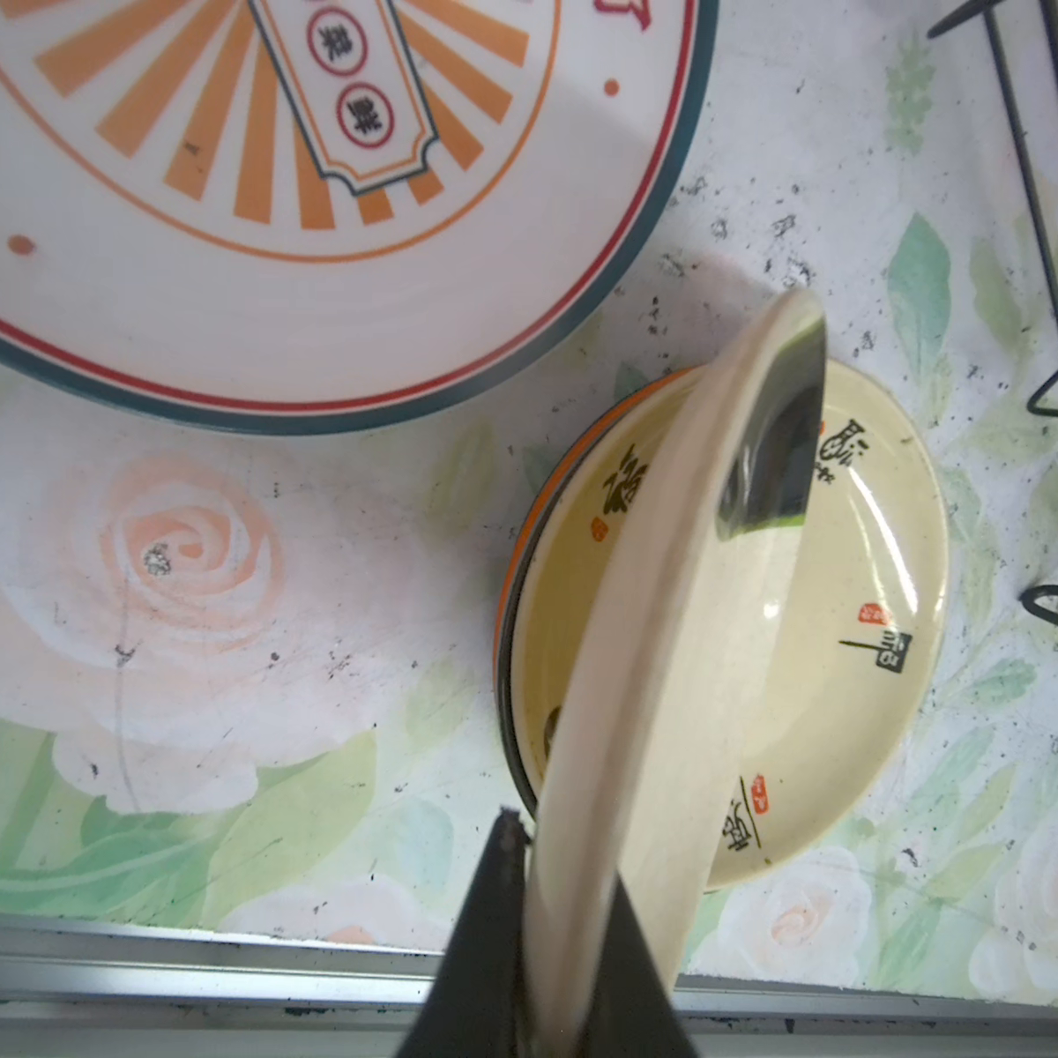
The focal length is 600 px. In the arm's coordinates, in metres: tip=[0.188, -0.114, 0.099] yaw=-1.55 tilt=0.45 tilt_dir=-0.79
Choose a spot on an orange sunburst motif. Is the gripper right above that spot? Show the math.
Orange sunburst motif: at (190, 115)
Going straight down, the gripper lands at: (442, 640)
Offset right in the picture ≈ -0.050 m
Offset up in the picture ≈ 0.116 m
Picture right, in the arm's axes = (cos(yaw), sin(yaw)) = (cos(-1.55), sin(-1.55)) = (0.021, -1.000)
Picture up, in the arm's axes = (-sin(yaw), cos(yaw)) = (1.000, 0.021)
Move = offset right * picture right + offset up * picture up = -0.050 * (0.021, -1.000) + 0.116 * (1.000, 0.021) = (0.115, 0.052) m
Target = tip + move = (0.188, -0.114) + (0.115, 0.052) = (0.303, -0.062) m
Length of the move = sqrt(0.115^2 + 0.052^2) = 0.126 m
Lined up (within 0.02 m)? 0.126 >= 0.02, so no
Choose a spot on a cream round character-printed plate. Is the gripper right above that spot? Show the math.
Cream round character-printed plate: at (255, 214)
Going straight down, the gripper lands at: (442, 640)
Offset right in the picture ≈ -0.040 m
Offset up in the picture ≈ 0.100 m
Picture right, in the arm's axes = (cos(yaw), sin(yaw)) = (cos(-1.55), sin(-1.55)) = (0.021, -1.000)
Picture up, in the arm's axes = (-sin(yaw), cos(yaw)) = (1.000, 0.021)
Move = offset right * picture right + offset up * picture up = -0.040 * (0.021, -1.000) + 0.100 * (1.000, 0.021) = (0.099, 0.042) m
Target = tip + move = (0.188, -0.114) + (0.099, 0.042) = (0.287, -0.072) m
Length of the move = sqrt(0.099^2 + 0.042^2) = 0.108 m
Lined up (within 0.02 m)? 0.108 >= 0.02, so no
